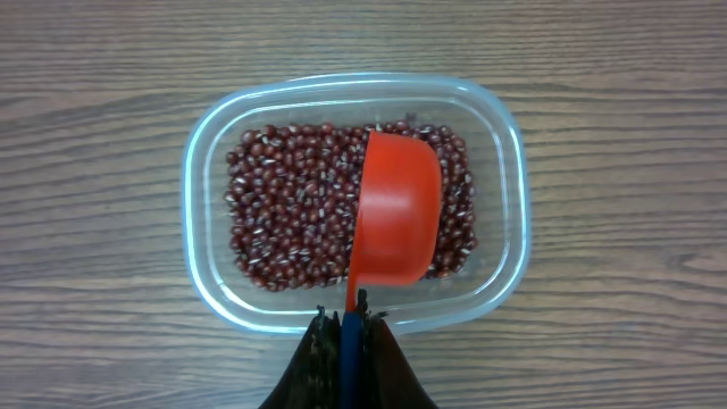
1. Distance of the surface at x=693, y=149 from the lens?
24.8 cm.
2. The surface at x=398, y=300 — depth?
23.6 cm.
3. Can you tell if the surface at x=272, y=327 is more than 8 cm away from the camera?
Yes.
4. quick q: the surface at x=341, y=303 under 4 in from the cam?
No.
